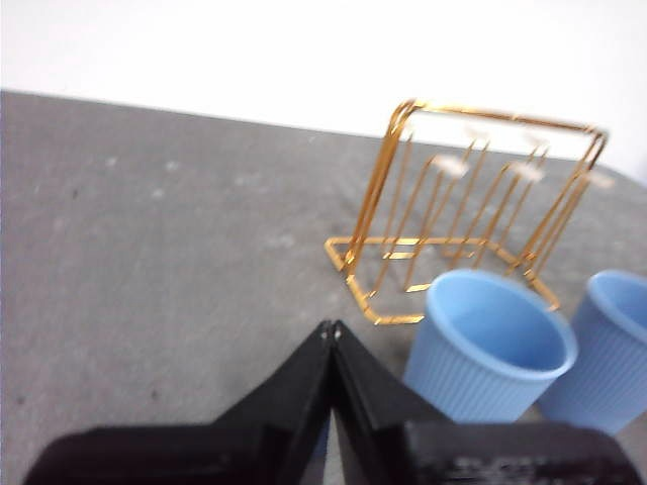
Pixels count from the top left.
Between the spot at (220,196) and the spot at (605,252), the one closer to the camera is the spot at (220,196).
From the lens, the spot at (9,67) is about 632 mm away.
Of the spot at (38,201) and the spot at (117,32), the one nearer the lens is the spot at (38,201).
